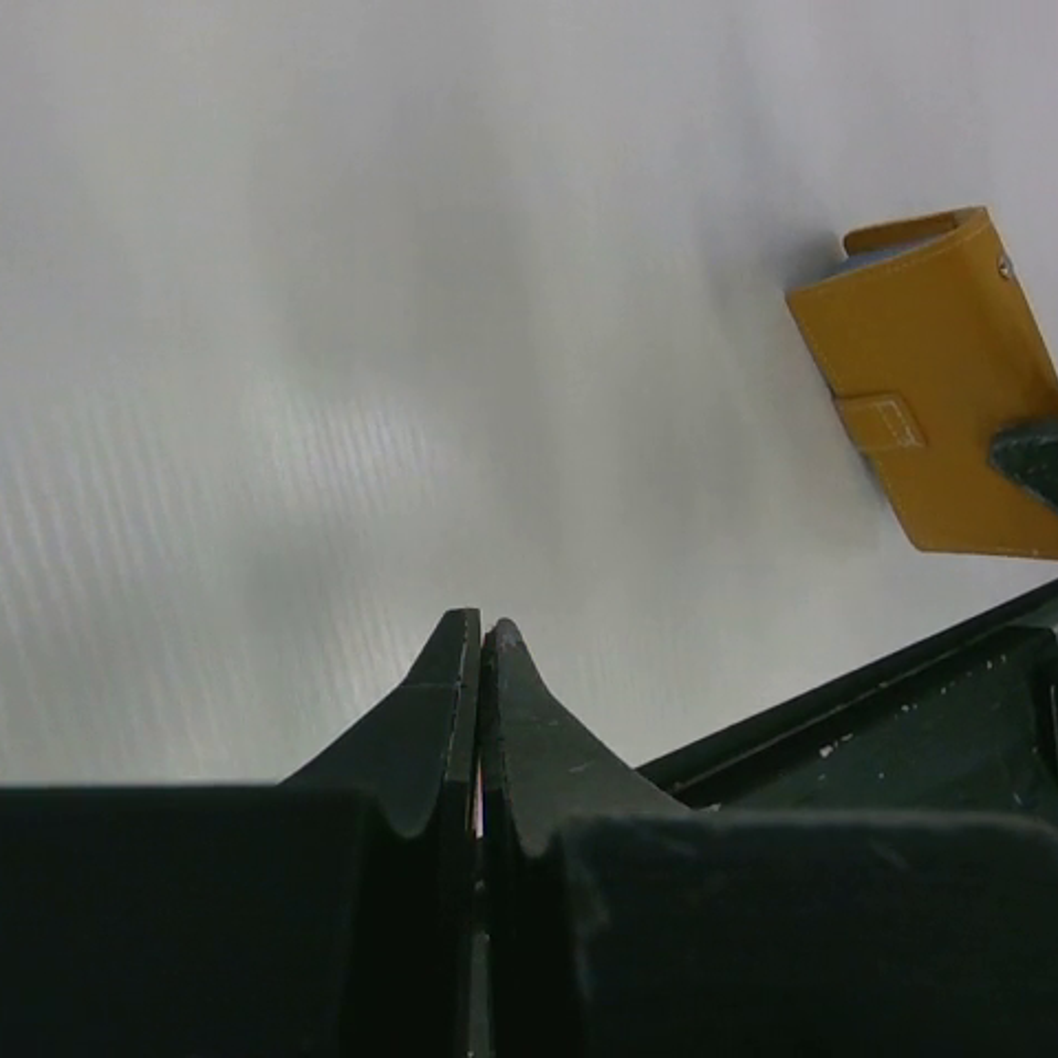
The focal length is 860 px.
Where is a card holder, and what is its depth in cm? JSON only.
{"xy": [924, 340], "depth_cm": 25.1}
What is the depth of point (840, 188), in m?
0.296
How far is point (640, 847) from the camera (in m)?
0.033
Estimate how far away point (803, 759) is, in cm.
29.7
